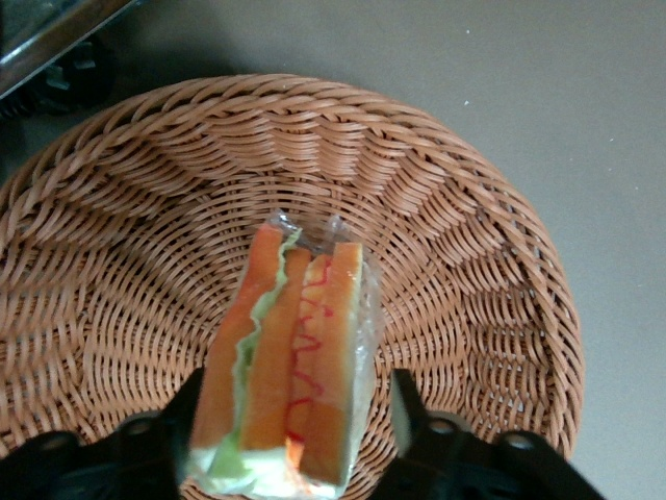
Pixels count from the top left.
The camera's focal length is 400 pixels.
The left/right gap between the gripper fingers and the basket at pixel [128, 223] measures 4 inches left.
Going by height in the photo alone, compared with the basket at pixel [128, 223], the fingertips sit lower.
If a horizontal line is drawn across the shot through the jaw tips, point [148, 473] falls below it.
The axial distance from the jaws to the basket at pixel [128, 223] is 2 inches.
